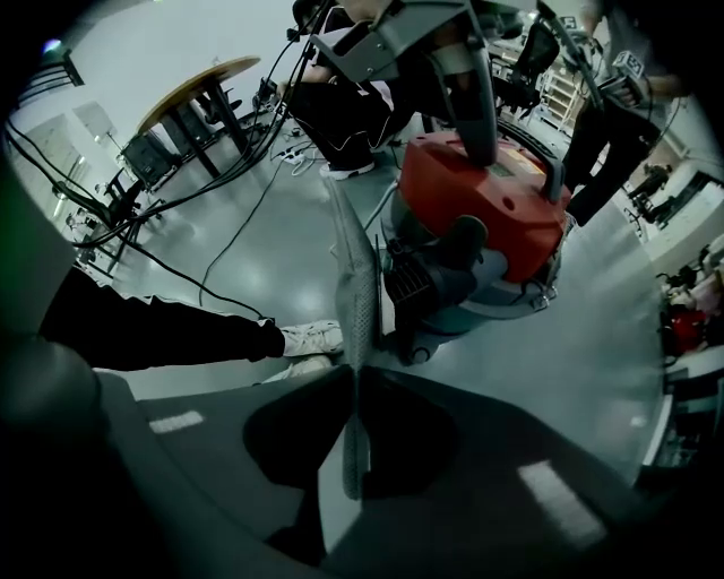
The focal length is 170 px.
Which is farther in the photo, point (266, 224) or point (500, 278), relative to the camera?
point (266, 224)

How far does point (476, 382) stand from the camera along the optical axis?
16.08 inches

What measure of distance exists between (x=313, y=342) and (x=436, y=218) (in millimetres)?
389

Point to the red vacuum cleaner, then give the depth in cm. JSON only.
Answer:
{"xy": [487, 204], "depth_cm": 10.7}

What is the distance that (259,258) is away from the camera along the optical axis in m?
0.638

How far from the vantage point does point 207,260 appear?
67.6 centimetres

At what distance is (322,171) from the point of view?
2.388 feet

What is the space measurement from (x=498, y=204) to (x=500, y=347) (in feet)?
1.765

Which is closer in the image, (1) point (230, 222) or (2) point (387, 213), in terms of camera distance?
(2) point (387, 213)

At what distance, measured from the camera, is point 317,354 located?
43.9cm

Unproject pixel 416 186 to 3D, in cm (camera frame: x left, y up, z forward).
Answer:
(-5.7, 10.0, 15.6)

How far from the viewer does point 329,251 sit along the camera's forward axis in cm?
61.5

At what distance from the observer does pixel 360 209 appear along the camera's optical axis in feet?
2.228

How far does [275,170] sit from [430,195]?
1142 mm

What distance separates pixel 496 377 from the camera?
0.404 metres

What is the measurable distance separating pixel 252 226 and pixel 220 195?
0.598 metres

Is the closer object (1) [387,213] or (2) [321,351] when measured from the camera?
(1) [387,213]

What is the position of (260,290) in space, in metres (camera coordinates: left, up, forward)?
(0.379, -0.024, 0.585)
